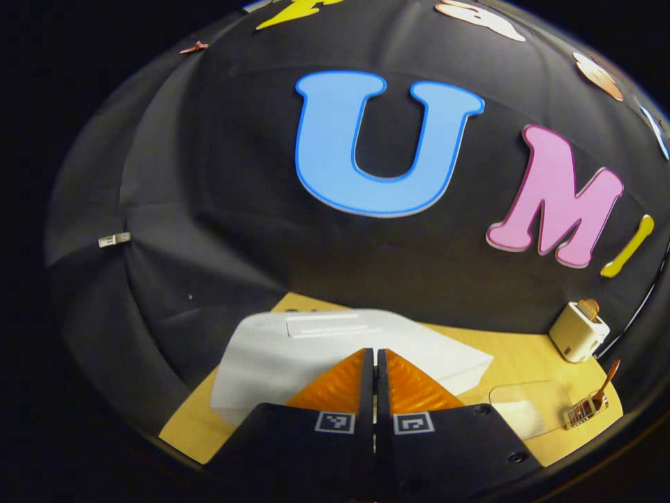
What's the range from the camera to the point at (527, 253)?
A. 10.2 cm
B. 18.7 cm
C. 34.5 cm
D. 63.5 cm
C.
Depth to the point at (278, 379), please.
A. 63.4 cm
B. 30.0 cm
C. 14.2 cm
C.
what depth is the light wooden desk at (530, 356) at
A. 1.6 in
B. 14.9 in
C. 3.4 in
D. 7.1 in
B.
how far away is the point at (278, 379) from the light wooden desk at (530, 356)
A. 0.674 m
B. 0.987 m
A.
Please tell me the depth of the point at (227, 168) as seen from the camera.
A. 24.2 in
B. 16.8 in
B.
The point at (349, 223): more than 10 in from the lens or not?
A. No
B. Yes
B.
